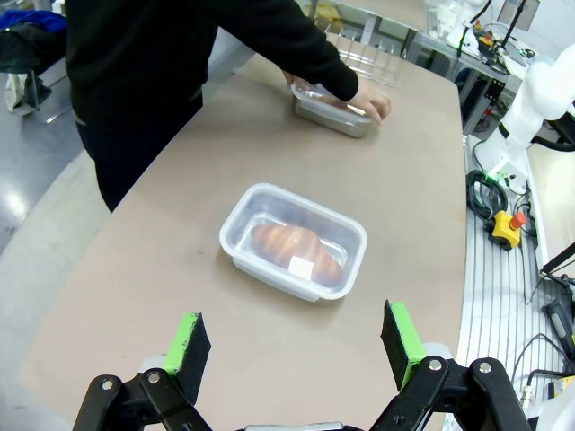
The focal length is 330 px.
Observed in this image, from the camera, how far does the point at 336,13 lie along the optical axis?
8.425ft

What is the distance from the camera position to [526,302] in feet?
2.20

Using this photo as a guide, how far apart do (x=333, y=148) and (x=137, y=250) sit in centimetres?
41.6

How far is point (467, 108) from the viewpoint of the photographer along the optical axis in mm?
2047

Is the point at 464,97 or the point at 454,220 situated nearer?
the point at 454,220

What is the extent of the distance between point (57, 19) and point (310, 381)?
7.541ft

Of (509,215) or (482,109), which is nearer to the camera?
(509,215)

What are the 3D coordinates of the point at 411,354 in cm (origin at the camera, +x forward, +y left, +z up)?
(10.2, -4.3, -4.7)

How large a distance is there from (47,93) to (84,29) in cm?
188.6

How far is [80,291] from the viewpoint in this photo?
1.334 feet

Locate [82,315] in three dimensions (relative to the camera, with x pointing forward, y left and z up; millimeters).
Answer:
(388, 294, -136)

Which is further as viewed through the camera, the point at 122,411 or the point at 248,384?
the point at 248,384

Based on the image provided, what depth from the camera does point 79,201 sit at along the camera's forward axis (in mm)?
1495

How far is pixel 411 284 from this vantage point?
1.636 feet

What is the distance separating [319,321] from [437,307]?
7.99 inches

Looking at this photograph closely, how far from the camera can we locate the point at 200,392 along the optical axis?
36.5 centimetres

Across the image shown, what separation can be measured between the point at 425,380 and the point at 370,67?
94.7cm

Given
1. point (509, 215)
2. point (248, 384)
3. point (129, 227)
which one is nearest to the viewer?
point (248, 384)

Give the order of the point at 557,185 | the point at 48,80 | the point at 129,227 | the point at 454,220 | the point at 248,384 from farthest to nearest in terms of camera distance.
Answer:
the point at 48,80
the point at 557,185
the point at 454,220
the point at 129,227
the point at 248,384

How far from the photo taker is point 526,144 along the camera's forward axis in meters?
0.76

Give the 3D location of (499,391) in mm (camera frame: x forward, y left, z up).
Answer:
(75, -65, -52)

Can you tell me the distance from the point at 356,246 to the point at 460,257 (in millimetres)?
229

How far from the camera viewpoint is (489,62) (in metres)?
1.26
